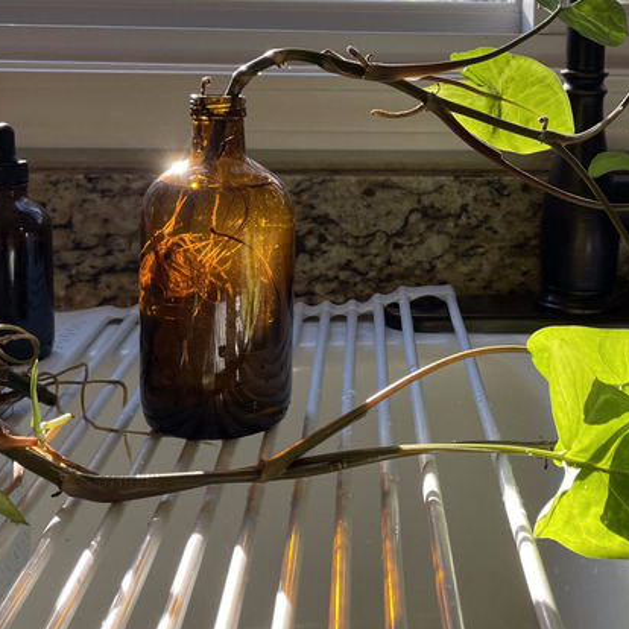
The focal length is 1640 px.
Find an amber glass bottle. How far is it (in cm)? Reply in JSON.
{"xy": [216, 287], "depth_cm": 87.4}
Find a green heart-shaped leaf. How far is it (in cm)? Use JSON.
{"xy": [509, 99], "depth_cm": 85.6}
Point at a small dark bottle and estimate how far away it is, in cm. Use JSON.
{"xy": [9, 254], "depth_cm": 102.2}
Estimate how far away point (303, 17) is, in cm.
137.9
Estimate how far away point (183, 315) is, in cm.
87.7
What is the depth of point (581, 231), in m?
1.175
